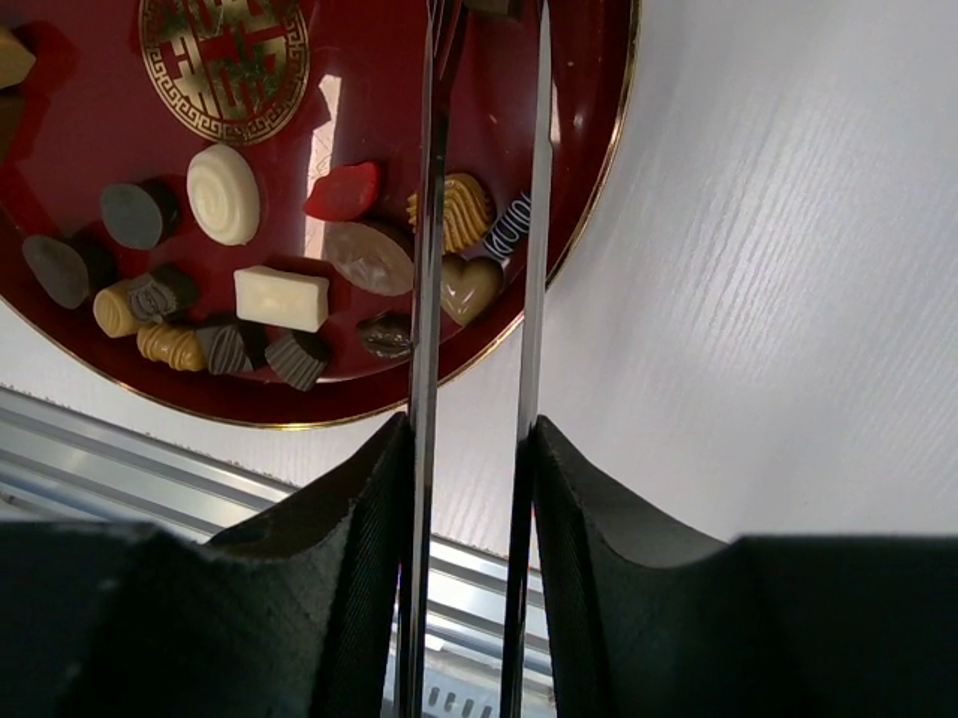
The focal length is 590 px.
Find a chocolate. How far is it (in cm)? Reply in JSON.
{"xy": [297, 355], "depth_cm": 24.6}
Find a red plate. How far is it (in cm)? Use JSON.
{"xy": [111, 118], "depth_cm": 23.7}
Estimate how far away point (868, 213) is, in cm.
19.9
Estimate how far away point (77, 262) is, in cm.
24.6
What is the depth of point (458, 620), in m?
0.313
